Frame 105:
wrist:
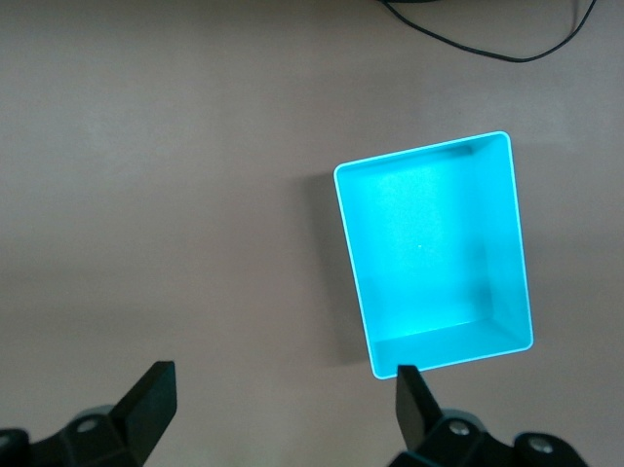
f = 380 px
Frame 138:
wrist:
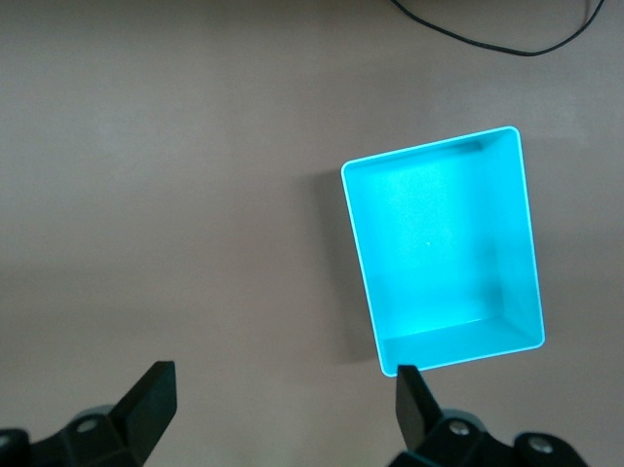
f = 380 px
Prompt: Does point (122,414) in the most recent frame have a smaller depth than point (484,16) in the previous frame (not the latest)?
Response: yes

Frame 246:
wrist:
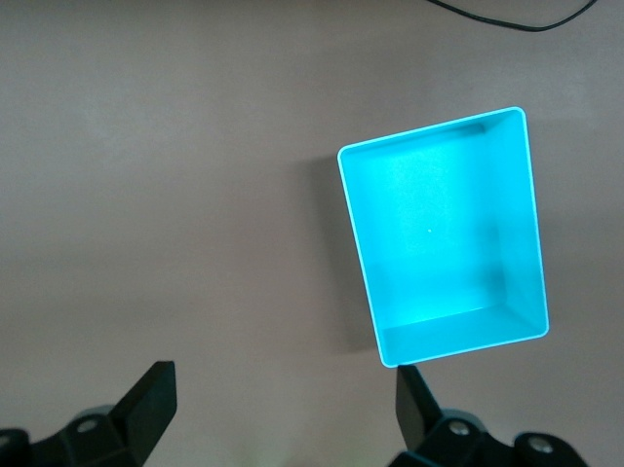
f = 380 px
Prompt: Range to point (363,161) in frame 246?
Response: roughly 0.578 meters

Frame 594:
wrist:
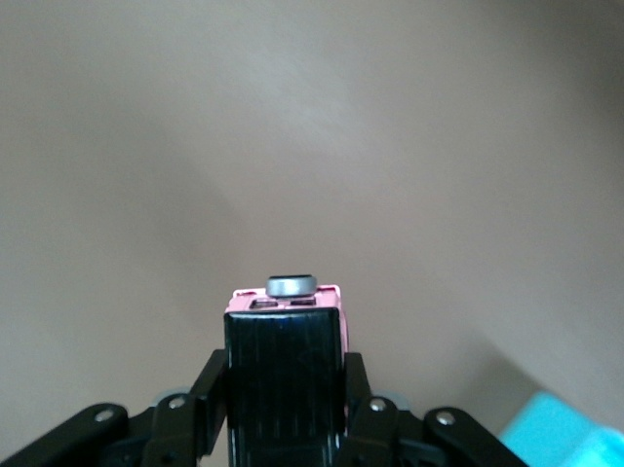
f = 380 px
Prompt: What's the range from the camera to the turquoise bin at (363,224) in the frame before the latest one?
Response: roughly 0.597 meters

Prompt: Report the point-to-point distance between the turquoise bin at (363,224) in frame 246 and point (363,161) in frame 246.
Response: roughly 0.097 meters

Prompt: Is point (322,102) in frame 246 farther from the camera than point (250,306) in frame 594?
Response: yes

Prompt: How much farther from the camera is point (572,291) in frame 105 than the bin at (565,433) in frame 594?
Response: 0.326 meters

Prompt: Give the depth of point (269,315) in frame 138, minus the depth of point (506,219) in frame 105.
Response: 0.097 meters

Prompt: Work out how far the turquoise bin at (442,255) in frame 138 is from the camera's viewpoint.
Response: roughly 0.620 meters

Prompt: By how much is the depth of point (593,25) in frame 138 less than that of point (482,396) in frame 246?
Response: 0.095 meters

